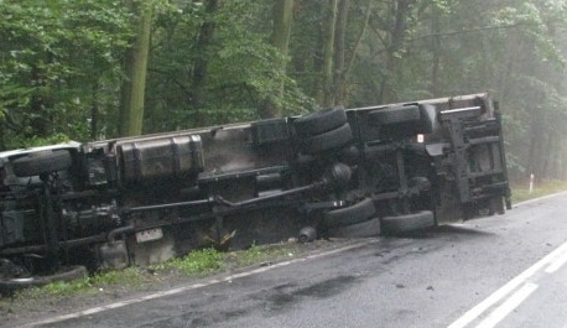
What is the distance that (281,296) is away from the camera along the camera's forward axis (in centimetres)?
760

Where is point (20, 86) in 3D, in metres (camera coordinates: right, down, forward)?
(-3.80, -1.13, 10.01)

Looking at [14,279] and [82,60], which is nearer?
[14,279]

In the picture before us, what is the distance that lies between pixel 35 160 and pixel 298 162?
4.29 m

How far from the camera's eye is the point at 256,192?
416 inches

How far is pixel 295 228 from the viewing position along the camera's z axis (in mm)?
11264

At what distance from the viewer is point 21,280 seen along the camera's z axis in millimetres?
7742

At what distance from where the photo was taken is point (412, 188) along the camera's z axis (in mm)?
12223

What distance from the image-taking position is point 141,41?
44.2 ft

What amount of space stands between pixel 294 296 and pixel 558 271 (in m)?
4.37

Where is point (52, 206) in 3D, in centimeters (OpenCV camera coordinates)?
(-278, 51, 835)

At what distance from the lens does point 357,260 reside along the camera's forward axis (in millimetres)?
9971

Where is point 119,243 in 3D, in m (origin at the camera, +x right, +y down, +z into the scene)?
(-2.15, 1.04, 9.04)

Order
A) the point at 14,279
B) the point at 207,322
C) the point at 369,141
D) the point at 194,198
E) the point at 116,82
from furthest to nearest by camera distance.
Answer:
1. the point at 116,82
2. the point at 369,141
3. the point at 194,198
4. the point at 14,279
5. the point at 207,322

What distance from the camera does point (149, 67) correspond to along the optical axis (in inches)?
654

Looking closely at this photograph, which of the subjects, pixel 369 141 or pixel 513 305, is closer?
pixel 513 305

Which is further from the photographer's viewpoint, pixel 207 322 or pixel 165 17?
pixel 165 17

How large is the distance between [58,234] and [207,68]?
8.79 metres

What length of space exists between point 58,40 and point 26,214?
260cm

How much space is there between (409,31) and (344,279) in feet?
62.2

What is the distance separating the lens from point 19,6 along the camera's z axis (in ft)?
29.2

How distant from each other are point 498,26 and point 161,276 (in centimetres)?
1865

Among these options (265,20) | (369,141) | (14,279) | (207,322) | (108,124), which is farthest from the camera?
(265,20)
